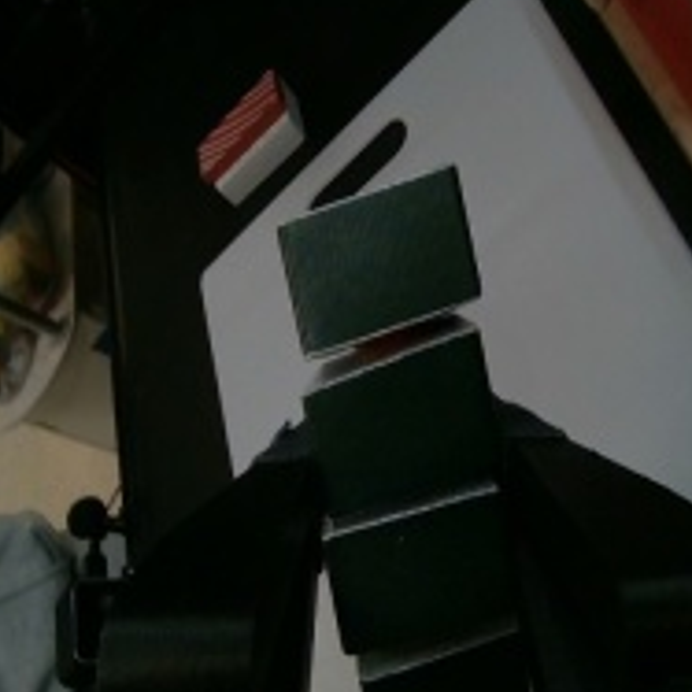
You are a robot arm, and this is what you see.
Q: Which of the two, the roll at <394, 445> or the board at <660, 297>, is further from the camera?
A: It's the board.
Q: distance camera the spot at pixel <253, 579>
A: Close to 3.1 in.
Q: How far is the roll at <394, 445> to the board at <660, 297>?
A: It's about 8.2 in.
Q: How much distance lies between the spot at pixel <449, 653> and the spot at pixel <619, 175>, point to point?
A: Estimated: 9.6 in.
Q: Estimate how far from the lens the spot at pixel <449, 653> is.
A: Maybe 4.0 in.
